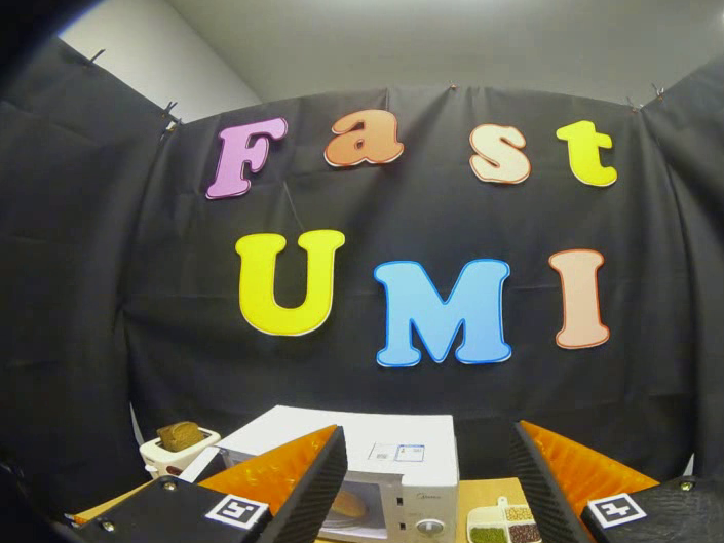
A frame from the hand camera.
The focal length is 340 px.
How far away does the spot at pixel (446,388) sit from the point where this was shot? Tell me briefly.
Looks like 74.6 cm.
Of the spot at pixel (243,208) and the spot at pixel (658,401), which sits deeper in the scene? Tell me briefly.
I think the spot at pixel (243,208).
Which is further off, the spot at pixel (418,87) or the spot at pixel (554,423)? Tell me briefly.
The spot at pixel (418,87), it's more distant.
